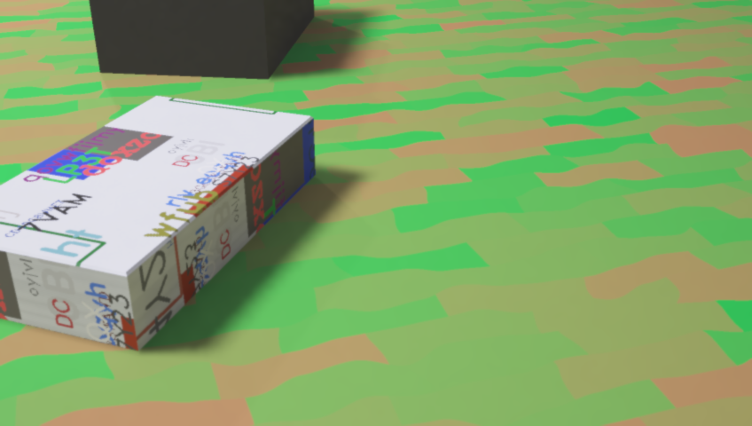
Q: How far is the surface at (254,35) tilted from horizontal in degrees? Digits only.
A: 90
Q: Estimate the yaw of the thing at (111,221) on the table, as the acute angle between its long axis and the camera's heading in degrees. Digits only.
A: 20
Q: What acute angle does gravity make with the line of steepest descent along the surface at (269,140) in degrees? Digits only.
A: 90
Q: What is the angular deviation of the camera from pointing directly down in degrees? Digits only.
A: 63
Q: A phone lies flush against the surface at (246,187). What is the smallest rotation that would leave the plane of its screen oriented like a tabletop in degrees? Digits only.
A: 90
